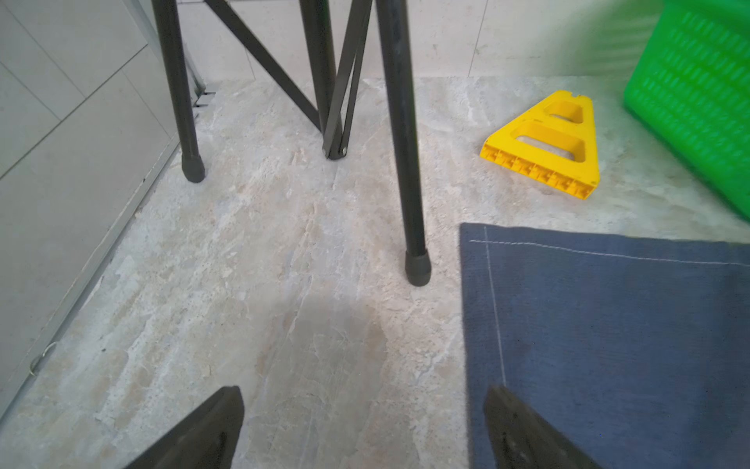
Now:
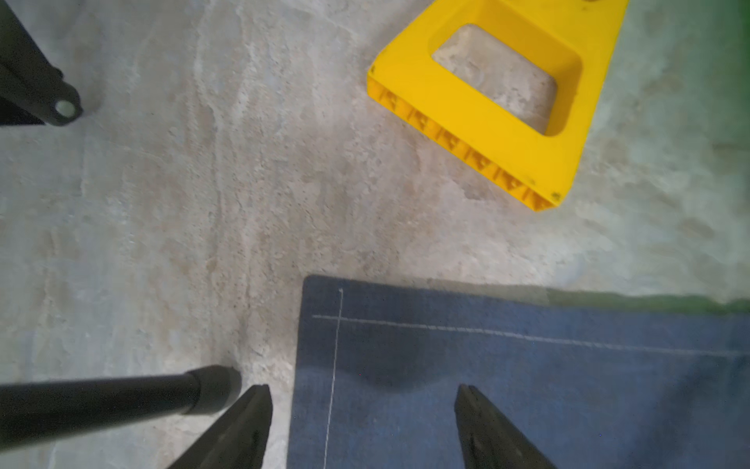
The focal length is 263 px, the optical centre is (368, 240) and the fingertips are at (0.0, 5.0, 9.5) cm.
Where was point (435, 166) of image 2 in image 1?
[521, 182]
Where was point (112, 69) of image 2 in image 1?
[353, 146]
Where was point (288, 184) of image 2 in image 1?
[444, 187]
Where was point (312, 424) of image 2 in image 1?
[481, 297]
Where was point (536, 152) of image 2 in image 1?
[575, 167]
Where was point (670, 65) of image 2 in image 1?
[626, 149]
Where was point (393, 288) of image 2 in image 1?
[515, 227]
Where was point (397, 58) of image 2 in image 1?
[497, 138]
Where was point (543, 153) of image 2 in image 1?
[579, 167]
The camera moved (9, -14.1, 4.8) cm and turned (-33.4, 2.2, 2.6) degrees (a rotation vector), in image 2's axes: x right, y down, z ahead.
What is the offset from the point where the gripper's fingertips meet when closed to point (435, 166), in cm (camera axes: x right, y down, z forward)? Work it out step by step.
Match in image 1: (521, 182)
Lens distortion: small
Without the rotation = (521, 182) rotated by (33.4, -2.2, -2.6) degrees = (558, -37)
Disparity in y = -37 - 166 = -203 px
Pixels from centre = -37 - 240 = -277 px
Depth = (focal length * move down - pixels from centre * move ahead) / disparity = (263 * (-14.1) - (-277) * 4.8) / (-203) = (-3708.3 - (-1329.6)) / (-203) = -2378.7 / (-203) = 11.7 cm
Right of the camera ≈ 3.0 cm
Down from the camera ≈ -3.1 cm
Offset = (right, down, depth) - fingertips = (3.0, -3.1, 11.7) - (0.0, 5.0, 9.5) = (3.0, -8.1, 2.2) cm
Between the fingers? no
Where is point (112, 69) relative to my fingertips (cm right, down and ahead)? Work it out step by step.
Match in image 1: (353, 146)
Lens distortion: small
Without the rotation = (353, 146) rotated by (33.4, -2.2, -2.6) degrees = (319, -109)
Disparity in x = 319 - 112 = 207 px
Pixels from centre = 319 - 368 = -49 px
Depth = (focal length * move right - pixels from centre * move ahead) / disparity = (263 * 9 - (-49) * 4.8) / 207 = (2367 - (-235.2)) / 207 = 2602.2 / 207 = 12.6 cm
Right of the camera ≈ -12.3 cm
Down from the camera ≈ -7.7 cm
Offset = (right, down, depth) - fingertips = (-12.3, -7.7, 12.6) - (0.0, 5.0, 9.5) = (-12.3, -12.7, 3.1) cm
Between the fingers? no
